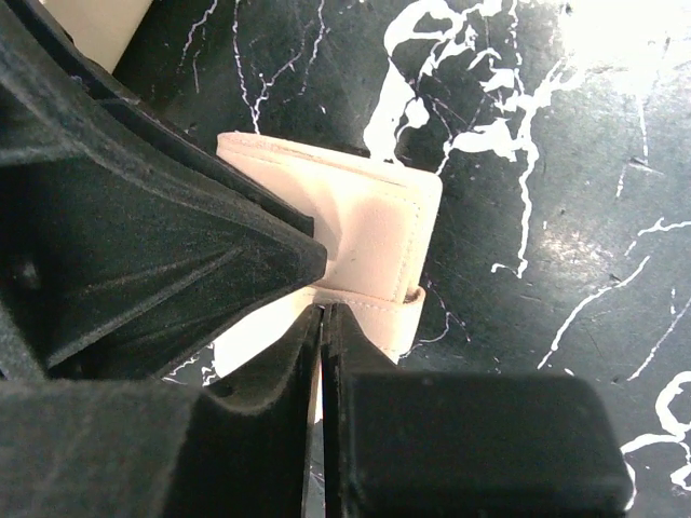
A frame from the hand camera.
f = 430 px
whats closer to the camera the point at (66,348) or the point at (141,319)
point at (66,348)
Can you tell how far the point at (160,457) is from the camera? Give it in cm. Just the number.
2.9
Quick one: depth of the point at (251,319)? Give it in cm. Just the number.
16.5
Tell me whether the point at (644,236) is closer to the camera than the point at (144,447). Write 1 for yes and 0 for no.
0
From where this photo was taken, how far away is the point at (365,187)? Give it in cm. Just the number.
13.0
